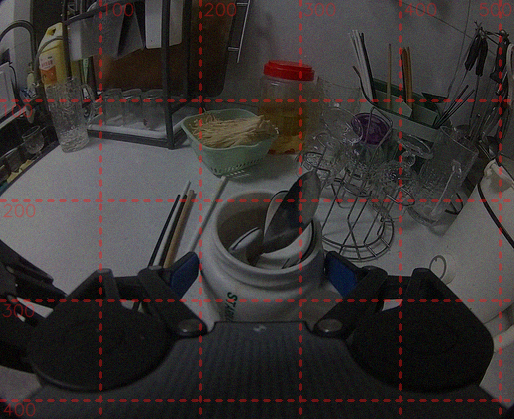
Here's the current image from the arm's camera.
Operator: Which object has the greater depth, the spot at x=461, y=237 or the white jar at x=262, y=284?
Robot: the spot at x=461, y=237
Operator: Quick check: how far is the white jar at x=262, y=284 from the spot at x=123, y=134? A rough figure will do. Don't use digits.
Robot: forty-seven centimetres
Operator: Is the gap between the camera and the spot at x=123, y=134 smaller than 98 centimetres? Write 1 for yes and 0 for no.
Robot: 1
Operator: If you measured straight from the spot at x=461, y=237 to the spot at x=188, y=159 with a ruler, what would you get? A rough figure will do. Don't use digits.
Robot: forty-four centimetres
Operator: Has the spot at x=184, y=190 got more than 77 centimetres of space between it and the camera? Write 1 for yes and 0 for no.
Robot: 0
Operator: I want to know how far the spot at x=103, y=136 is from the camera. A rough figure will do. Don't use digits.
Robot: forty-four centimetres
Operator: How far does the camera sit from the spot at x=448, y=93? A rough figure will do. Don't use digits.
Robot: thirty-five centimetres
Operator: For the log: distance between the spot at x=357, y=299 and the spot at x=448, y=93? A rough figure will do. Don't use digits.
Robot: fifty-three centimetres
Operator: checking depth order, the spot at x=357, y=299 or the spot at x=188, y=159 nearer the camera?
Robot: the spot at x=357, y=299
